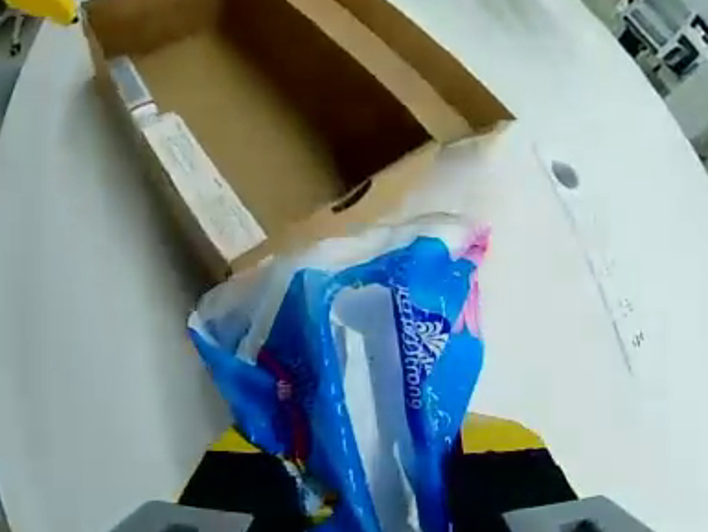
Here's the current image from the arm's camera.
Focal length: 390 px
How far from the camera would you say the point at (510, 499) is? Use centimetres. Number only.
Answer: 6.2
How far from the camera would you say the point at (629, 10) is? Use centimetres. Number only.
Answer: 191.2
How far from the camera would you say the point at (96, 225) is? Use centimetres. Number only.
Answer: 24.4
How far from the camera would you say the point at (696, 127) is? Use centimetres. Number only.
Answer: 182.2
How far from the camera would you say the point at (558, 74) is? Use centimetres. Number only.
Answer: 49.4
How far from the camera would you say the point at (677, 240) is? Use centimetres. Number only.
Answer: 42.8
